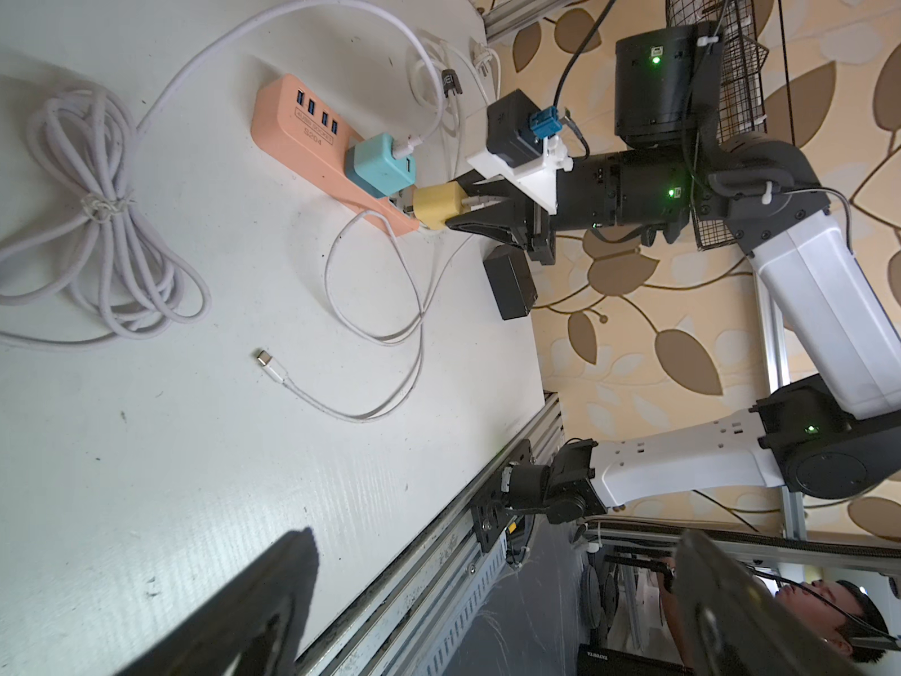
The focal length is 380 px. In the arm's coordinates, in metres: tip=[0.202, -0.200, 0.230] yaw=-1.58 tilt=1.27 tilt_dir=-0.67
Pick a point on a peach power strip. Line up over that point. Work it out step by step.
Peach power strip: pixel (299, 132)
Going straight down, the gripper lands at: (102, 527)
Error right in the picture ~ 0.024 m
Error up in the picture ~ 0.249 m
Picture right, in the arm's axes = (cos(yaw), sin(yaw)) = (cos(-1.58), sin(-1.58)) = (-0.009, -1.000)
Picture up, in the arm's axes = (-sin(yaw), cos(yaw)) = (1.000, -0.009)
Move = error right * picture right + error up * picture up = 0.024 * (-0.009, -1.000) + 0.249 * (1.000, -0.009) = (0.249, -0.026) m
New position = tip + move = (0.202, -0.200) + (0.249, -0.026) = (0.451, -0.226) m
Distance to move = sqrt(0.249**2 + (-0.026)**2) = 0.250 m
Lined up before the move (within 0.02 m)? 0.250 >= 0.02, so no
